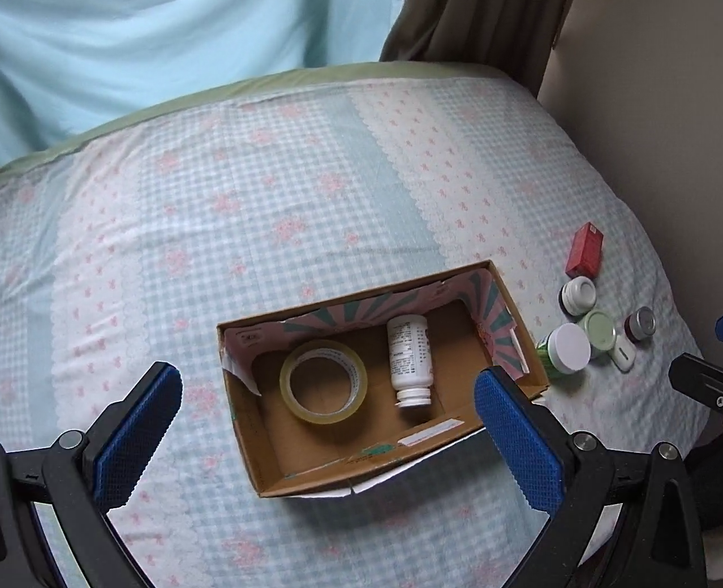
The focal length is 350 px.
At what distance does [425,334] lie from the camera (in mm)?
402

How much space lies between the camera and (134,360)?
37.4 centimetres

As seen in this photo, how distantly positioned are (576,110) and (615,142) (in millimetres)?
157

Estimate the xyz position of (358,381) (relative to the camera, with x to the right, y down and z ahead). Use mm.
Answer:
(-2, 96, 372)

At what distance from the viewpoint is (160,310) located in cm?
40.8

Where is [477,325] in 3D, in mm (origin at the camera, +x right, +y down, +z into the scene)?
(154, 42, 442)

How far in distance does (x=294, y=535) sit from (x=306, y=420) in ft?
0.481

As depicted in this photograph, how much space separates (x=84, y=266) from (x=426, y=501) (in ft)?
1.910

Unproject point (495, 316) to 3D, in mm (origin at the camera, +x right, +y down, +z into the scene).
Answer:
(162, 28, 399)

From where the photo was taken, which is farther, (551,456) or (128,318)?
(128,318)

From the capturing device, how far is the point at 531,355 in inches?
13.85

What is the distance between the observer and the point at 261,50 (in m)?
0.731

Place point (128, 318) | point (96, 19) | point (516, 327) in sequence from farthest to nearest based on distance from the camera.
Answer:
point (96, 19), point (128, 318), point (516, 327)

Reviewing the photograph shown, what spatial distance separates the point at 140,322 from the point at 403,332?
34.1 cm

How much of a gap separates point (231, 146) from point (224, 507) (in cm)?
54.9

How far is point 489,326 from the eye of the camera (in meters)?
0.416

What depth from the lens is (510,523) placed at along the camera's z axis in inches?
13.48

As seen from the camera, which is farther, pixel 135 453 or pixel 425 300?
pixel 425 300

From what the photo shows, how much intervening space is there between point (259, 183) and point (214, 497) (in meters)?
0.450

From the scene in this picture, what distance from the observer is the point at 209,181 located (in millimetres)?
500

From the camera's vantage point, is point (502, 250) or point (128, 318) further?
point (502, 250)

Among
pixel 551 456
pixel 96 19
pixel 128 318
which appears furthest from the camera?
pixel 96 19

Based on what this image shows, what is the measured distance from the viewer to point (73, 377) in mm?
347
